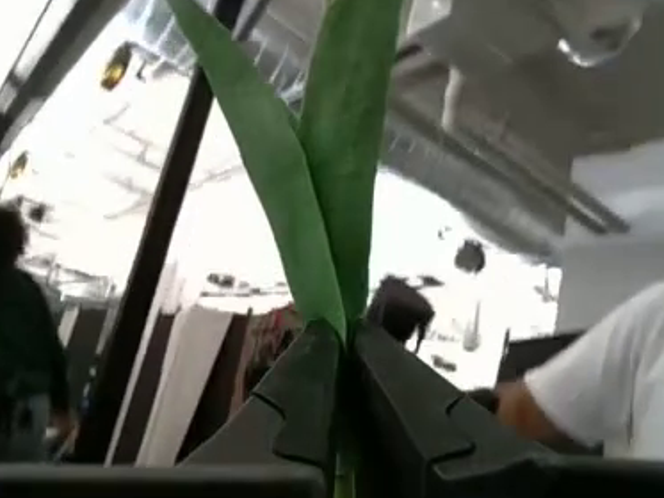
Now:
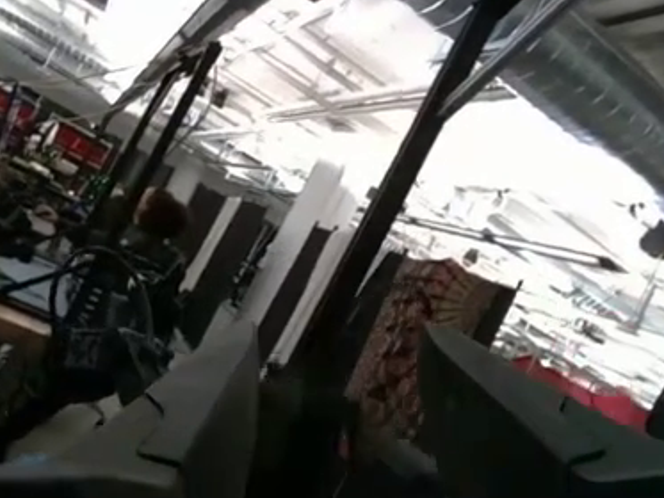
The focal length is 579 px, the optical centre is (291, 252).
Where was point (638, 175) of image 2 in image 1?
[433, 194]
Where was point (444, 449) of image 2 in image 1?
on the gripper
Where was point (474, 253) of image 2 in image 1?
hidden
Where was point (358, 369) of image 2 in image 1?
hidden
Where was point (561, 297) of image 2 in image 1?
hidden
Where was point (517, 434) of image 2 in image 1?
on the gripper
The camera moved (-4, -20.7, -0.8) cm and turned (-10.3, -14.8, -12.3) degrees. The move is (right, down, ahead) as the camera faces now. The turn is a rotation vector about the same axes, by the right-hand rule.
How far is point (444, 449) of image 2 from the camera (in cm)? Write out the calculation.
Match in image 1: it moves with the camera, so can't triangulate
Depth ≈ 9.1 cm
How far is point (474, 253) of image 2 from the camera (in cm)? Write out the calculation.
Match in image 1: hidden, so can't triangulate
Depth ≈ 416.3 cm
